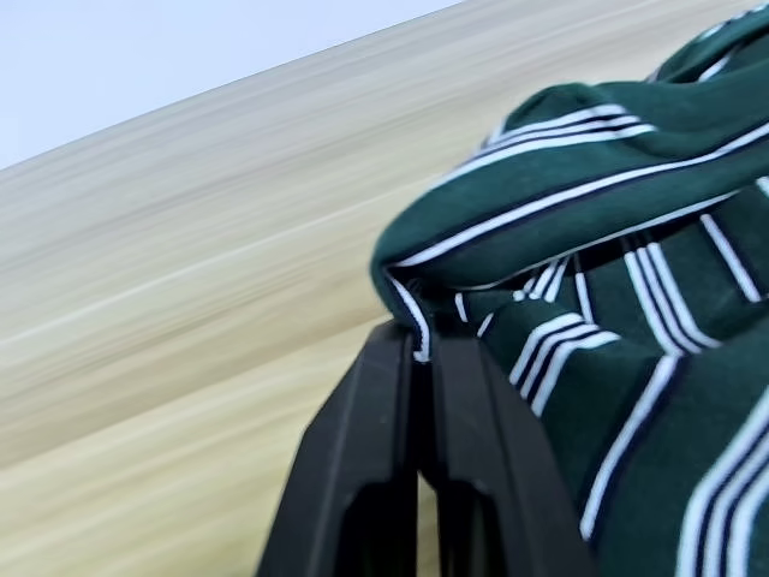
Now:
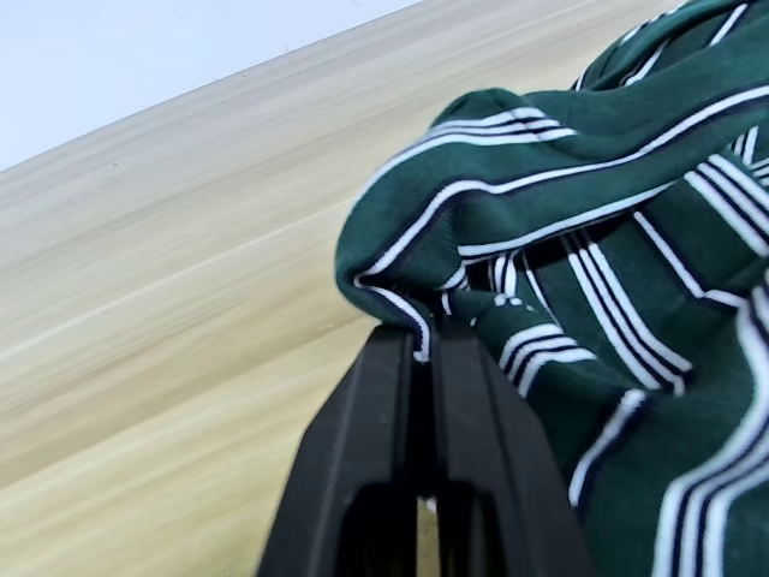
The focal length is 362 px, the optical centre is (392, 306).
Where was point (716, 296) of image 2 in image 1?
out of view
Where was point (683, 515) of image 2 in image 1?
on the gripper
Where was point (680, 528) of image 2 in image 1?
on the gripper
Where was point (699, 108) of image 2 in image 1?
out of view
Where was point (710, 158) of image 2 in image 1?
out of view
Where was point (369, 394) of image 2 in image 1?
on the gripper
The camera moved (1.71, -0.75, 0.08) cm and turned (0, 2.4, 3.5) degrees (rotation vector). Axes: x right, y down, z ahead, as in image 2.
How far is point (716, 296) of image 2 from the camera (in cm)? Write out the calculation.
Same point in image 1: out of view, so can't triangulate
Depth ≈ 9.2 cm
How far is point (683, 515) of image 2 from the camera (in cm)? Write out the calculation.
Same point in image 1: it moves with the camera, so can't triangulate
Depth ≈ 6.3 cm
